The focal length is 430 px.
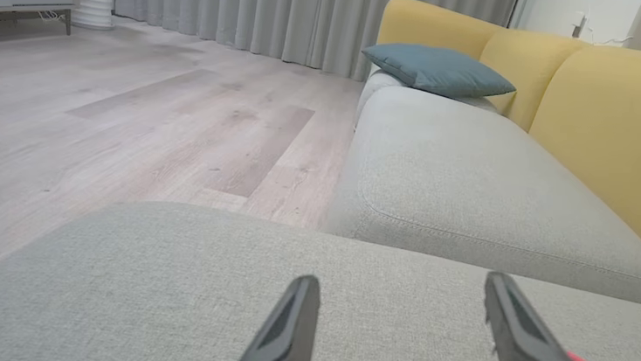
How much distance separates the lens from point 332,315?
302 millimetres

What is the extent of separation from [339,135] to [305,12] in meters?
1.886

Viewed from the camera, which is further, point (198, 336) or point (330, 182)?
point (330, 182)

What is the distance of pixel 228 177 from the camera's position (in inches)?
55.48

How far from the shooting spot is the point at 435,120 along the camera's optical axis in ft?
3.536

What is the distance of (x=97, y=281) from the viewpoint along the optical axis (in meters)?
0.316

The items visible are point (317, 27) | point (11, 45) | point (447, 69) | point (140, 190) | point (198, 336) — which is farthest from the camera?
point (317, 27)

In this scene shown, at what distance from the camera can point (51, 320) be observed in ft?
0.903

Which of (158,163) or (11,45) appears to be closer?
(158,163)

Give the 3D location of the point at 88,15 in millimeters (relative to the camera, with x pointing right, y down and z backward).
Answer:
(-1417, -1007, -3085)

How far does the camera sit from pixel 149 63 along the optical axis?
2.595 meters

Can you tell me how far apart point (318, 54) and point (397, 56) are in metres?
2.075

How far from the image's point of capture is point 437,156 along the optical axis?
0.787 meters

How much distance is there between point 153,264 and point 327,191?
112.1cm

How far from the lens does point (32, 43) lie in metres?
2.454

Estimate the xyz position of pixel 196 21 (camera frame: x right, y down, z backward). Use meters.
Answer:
(-0.941, -1.227, -3.786)

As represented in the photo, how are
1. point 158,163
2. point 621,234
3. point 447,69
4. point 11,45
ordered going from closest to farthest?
point 621,234, point 158,163, point 447,69, point 11,45

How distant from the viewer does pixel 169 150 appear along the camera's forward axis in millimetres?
1518

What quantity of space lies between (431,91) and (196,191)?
0.889 meters

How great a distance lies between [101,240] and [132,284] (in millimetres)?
74

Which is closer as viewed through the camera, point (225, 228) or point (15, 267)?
point (15, 267)

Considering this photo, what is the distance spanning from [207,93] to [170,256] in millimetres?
2003

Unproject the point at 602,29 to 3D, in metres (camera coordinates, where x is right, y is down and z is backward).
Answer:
(1.232, -0.680, -1.798)
